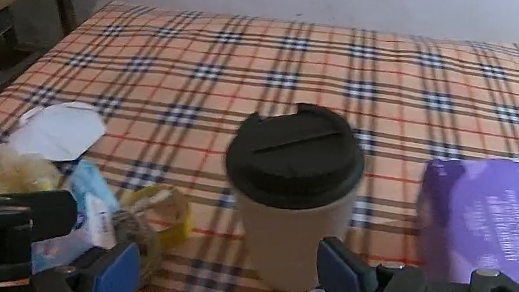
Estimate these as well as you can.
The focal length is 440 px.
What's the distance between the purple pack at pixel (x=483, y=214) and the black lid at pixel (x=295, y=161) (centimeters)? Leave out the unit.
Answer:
14.0
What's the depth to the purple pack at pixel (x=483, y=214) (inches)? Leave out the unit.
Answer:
10.0
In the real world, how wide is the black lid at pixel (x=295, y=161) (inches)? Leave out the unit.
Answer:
3.1
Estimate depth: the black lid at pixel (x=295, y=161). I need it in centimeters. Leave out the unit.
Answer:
23.9
